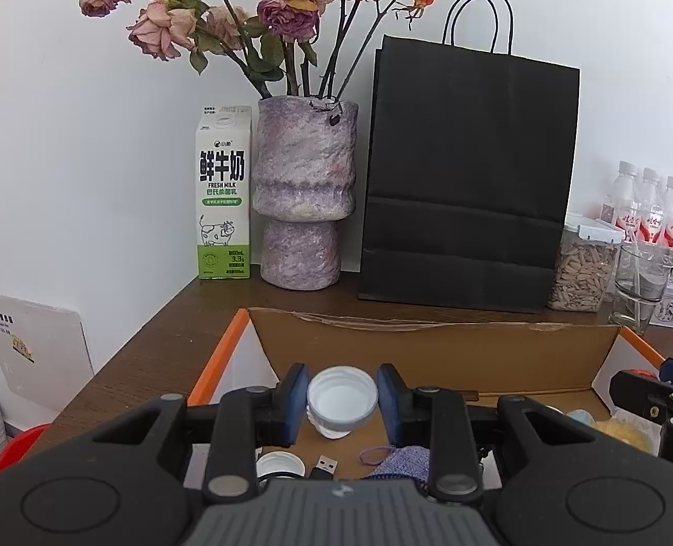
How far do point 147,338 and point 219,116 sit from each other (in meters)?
0.293

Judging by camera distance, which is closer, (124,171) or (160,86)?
(160,86)

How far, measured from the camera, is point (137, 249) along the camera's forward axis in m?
0.632

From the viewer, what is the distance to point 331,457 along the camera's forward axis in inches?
9.45

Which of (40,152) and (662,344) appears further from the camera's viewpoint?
(40,152)

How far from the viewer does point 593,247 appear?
1.464ft

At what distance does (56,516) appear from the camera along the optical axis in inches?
1.60

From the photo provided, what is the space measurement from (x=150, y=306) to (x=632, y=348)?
28.66 inches

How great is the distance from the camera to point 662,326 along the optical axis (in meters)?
0.440

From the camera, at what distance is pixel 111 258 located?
0.645 meters

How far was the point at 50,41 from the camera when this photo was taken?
0.504 meters

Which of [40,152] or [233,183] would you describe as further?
[40,152]

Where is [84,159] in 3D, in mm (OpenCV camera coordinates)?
(-461, -209, 584)

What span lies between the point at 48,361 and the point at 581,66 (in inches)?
49.66

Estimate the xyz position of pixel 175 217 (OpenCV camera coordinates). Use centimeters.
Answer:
(-26.8, -9.2, 60.5)

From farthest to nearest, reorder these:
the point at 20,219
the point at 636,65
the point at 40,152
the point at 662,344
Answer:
the point at 20,219 → the point at 40,152 → the point at 636,65 → the point at 662,344

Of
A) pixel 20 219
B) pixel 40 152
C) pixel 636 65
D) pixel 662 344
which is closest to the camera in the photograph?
pixel 662 344

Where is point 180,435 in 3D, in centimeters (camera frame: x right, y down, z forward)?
(-3.8, 3.9, 8.3)

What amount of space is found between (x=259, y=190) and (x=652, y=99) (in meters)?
0.661

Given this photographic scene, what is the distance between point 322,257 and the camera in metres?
0.503

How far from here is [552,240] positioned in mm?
441

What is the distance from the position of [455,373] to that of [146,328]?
0.316 metres

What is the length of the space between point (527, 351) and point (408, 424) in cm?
24.1
